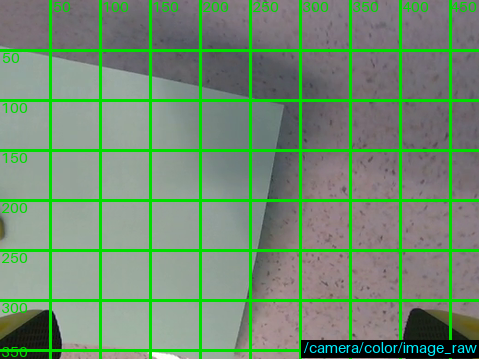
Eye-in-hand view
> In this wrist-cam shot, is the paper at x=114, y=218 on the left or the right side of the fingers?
left
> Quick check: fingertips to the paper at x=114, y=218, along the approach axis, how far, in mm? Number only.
134
